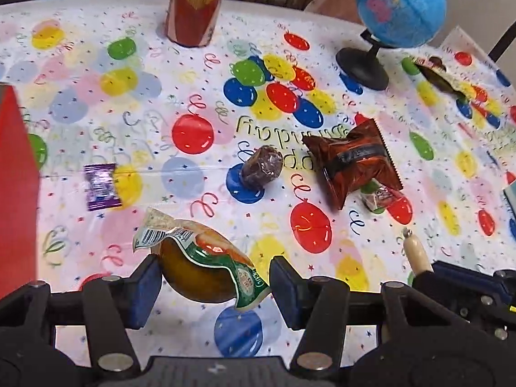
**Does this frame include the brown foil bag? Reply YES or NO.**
YES

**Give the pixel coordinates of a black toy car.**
not in this picture

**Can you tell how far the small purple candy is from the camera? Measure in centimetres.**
about 27.2 cm

